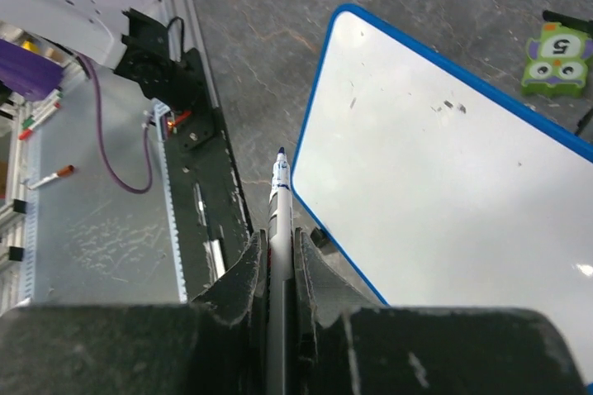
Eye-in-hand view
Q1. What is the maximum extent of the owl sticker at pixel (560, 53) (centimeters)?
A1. 6.6

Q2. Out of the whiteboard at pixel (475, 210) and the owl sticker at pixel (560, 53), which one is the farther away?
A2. owl sticker

